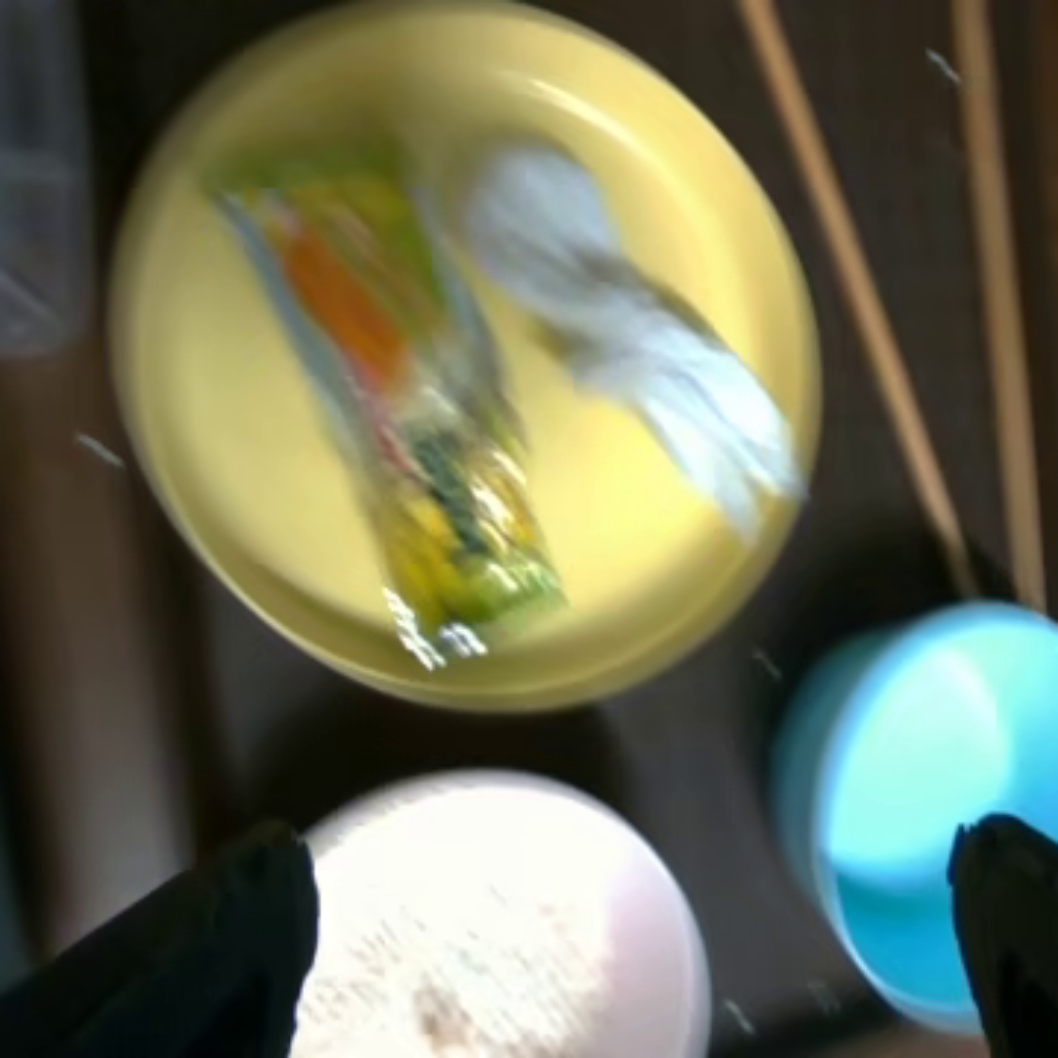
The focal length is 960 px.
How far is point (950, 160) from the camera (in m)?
0.33
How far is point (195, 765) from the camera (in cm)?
24.0
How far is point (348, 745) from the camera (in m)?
0.26
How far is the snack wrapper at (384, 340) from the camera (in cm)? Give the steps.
Actual size ≈ 13.2 cm
Edges: (307, 154), (502, 623)
Size in pixels = √((502 - 307)² + (623 - 154)²) = 508 px
Depth = focal length · actual size / size in pixels = 960 · 13.2 / 508 = 24.9 cm
